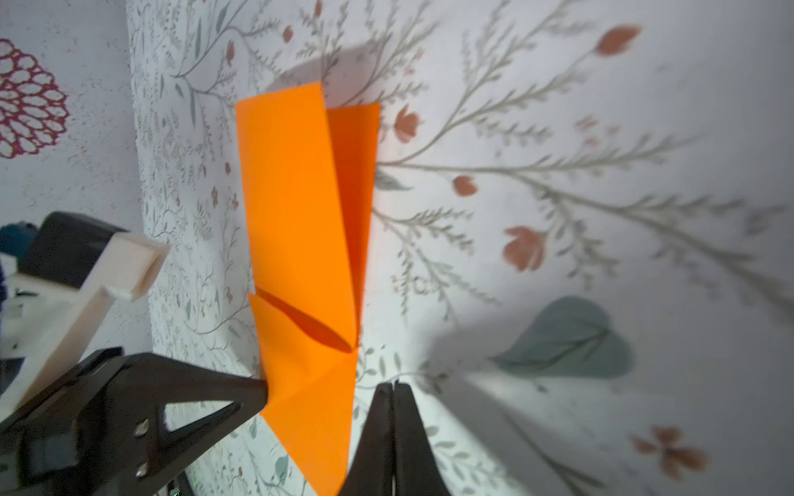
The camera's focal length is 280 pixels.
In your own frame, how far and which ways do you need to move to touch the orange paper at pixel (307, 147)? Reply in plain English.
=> 3.5 cm to the left, 6.8 cm up and 5.9 cm forward in the gripper frame.
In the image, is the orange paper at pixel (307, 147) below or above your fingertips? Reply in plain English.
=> In the image, the orange paper at pixel (307, 147) is above the fingertips.
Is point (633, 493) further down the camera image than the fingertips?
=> Yes.
